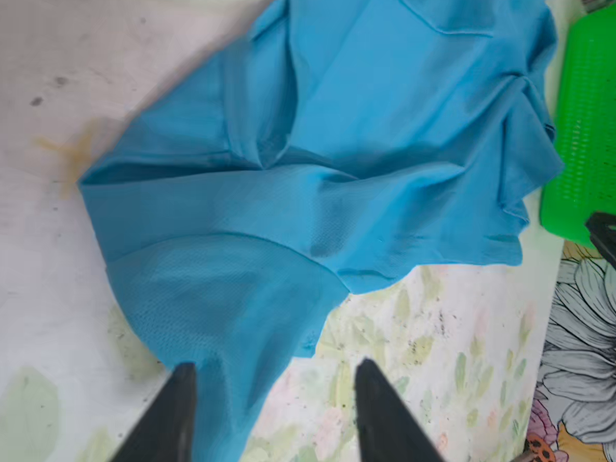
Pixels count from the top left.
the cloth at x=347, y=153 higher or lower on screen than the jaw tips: Higher.
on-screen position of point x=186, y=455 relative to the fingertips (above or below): Below.
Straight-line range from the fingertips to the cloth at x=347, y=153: 177 mm.
